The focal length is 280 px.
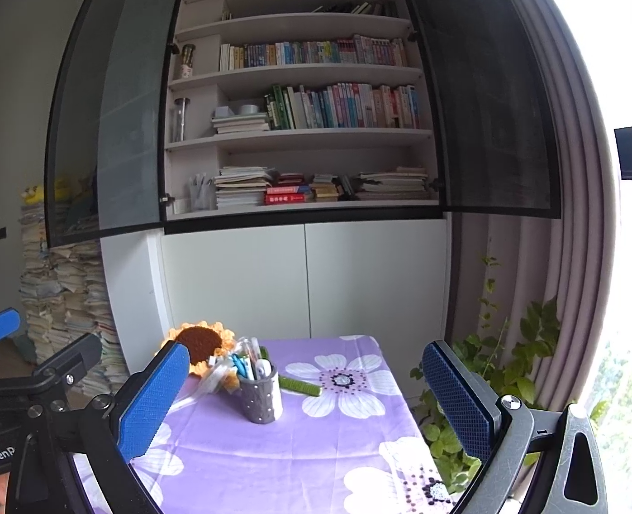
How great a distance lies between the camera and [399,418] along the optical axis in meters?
0.42

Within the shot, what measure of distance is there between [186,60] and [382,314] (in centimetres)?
126.3

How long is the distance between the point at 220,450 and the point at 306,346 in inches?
15.54

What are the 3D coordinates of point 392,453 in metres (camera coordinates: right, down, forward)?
(0.120, 0.297, 0.338)

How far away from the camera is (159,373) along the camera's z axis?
8.4cm

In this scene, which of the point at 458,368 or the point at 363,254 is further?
the point at 363,254

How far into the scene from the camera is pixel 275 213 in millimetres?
921

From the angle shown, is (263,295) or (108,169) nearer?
(108,169)

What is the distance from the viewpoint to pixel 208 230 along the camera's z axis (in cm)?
90.8

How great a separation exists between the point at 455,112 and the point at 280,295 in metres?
0.90

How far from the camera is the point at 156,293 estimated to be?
0.86m

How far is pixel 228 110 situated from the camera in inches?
35.59

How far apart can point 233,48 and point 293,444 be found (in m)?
1.35

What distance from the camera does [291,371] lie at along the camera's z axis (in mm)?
597

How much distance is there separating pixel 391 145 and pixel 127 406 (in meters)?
1.24

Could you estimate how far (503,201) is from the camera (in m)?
0.64

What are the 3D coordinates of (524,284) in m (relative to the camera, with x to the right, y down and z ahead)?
(0.584, 0.073, 0.618)

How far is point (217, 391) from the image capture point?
494 mm

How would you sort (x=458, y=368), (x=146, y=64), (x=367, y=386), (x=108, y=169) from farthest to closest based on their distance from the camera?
(x=146, y=64) → (x=108, y=169) → (x=367, y=386) → (x=458, y=368)

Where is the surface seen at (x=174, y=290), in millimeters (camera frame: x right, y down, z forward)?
(-515, 123, 924)

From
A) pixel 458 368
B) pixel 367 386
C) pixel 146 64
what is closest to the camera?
pixel 458 368

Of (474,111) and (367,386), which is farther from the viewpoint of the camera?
(474,111)

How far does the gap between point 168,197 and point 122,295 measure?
0.41 meters
